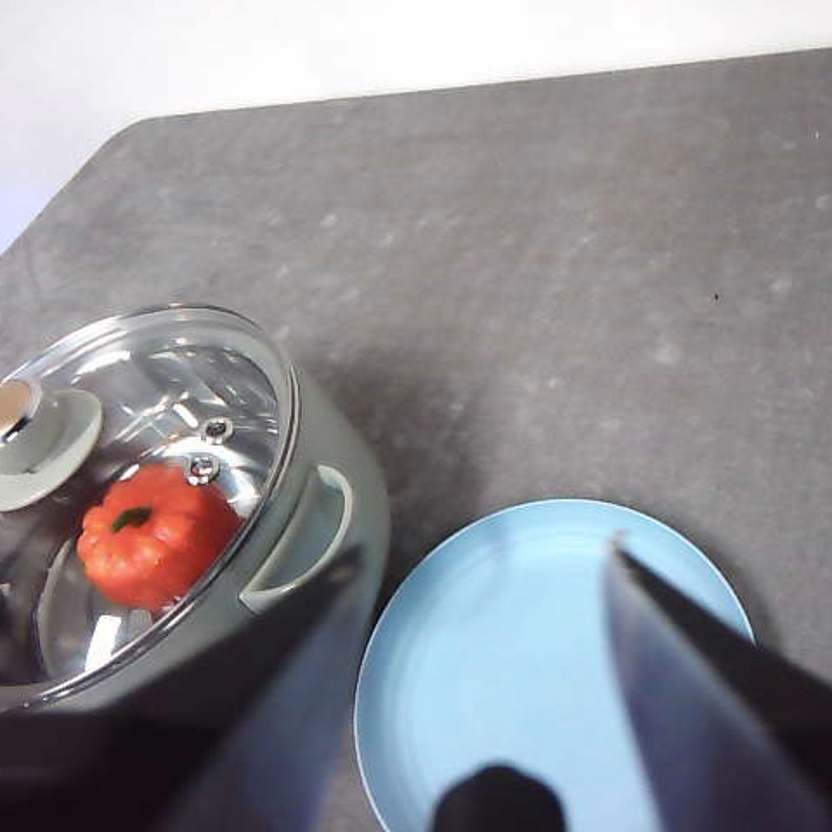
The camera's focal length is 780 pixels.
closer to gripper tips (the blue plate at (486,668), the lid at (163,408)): the blue plate
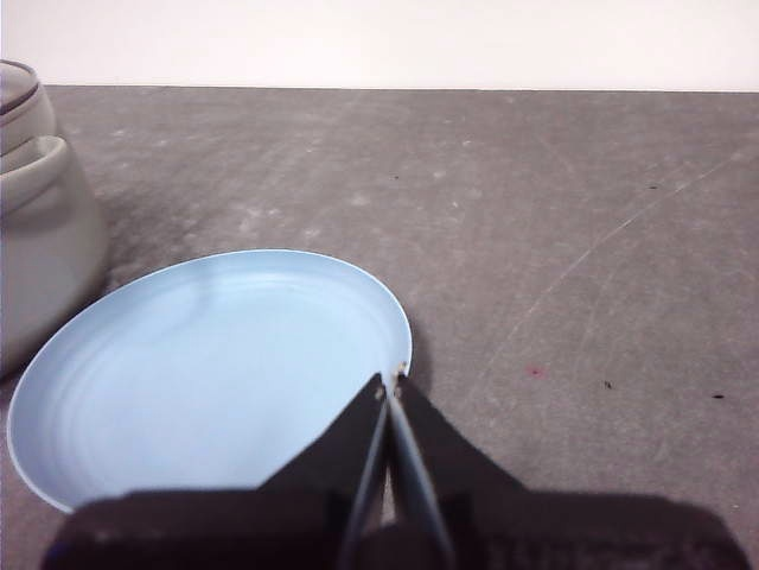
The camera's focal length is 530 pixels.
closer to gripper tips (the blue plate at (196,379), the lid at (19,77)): the blue plate
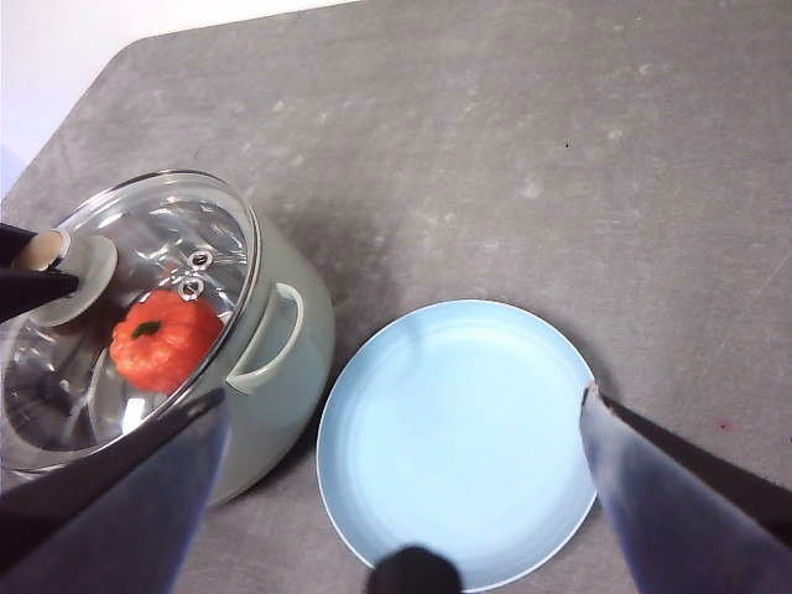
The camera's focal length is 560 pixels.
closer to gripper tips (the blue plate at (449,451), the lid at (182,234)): the blue plate
